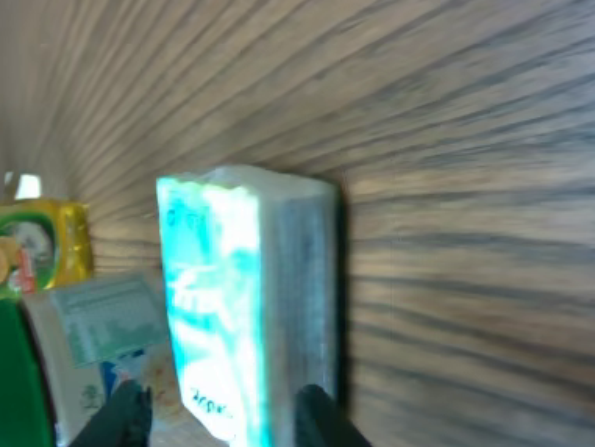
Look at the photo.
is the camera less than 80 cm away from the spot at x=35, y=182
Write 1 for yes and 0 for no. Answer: 1
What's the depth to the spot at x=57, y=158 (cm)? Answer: 33.0 cm
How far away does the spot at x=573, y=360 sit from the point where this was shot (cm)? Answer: 8.8 cm
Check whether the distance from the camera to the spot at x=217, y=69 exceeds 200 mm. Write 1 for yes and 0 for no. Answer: 0
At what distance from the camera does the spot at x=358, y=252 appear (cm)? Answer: 12.2 cm
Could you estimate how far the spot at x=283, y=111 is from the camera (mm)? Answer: 135 mm
